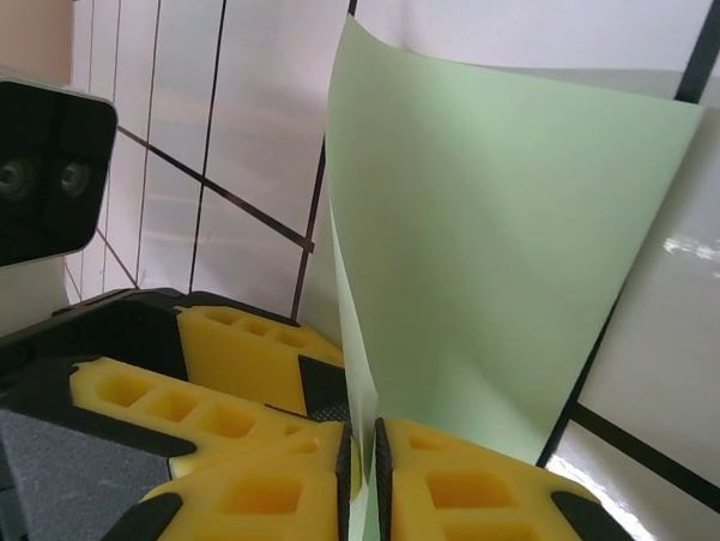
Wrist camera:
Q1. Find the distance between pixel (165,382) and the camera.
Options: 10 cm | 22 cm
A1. 10 cm

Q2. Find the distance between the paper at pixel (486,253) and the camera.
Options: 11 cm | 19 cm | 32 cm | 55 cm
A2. 11 cm

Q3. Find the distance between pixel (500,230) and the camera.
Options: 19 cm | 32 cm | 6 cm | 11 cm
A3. 11 cm

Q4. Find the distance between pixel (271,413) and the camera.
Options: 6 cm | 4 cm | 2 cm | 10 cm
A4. 10 cm

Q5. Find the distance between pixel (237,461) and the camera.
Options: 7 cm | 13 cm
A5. 7 cm

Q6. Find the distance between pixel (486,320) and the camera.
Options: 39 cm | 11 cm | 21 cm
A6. 11 cm

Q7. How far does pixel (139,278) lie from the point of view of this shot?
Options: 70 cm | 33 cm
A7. 33 cm

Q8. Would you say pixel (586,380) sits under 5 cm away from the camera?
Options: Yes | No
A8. No

